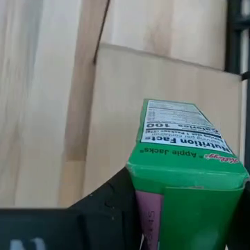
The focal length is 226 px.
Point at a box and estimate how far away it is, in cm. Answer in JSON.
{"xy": [185, 159], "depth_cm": 7.4}
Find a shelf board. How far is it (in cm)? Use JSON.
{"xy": [161, 83], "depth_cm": 27.5}
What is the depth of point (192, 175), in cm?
6.8
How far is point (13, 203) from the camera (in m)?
0.25
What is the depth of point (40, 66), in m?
0.27
